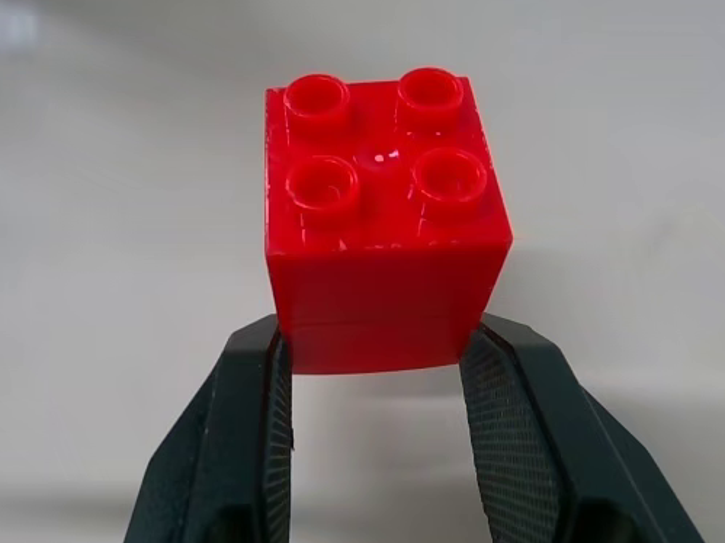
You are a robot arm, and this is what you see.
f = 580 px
range the red cube at (385,219) to pixel (404,275) (centimeters): 0.8
range pixel (411,156) to pixel (266,337) (centimeters): 3.4
range pixel (378,336) to pixel (500,468) (centimeters): 2.6
range pixel (420,301) to pixel (182,421) (centimeters): 3.7
distance from camera to the red cube at (385,219) (centimeters): 7.8
distance camera to pixel (411,156) (centimeters): 8.4
